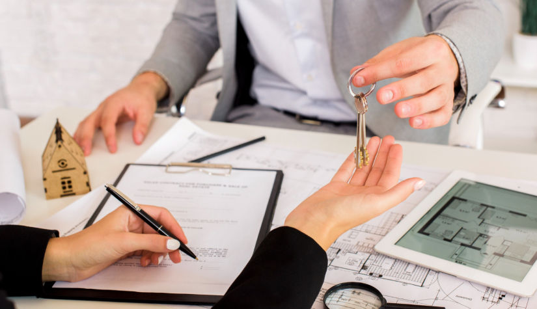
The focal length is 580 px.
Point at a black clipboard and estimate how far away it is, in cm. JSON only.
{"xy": [160, 296], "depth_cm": 59.5}
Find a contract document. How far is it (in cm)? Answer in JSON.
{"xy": [204, 226], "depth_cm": 68.9}
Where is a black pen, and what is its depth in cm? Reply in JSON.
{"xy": [146, 218], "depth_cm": 62.0}
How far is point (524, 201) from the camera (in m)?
0.70
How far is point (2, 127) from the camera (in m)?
0.87
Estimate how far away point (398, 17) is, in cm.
101.4
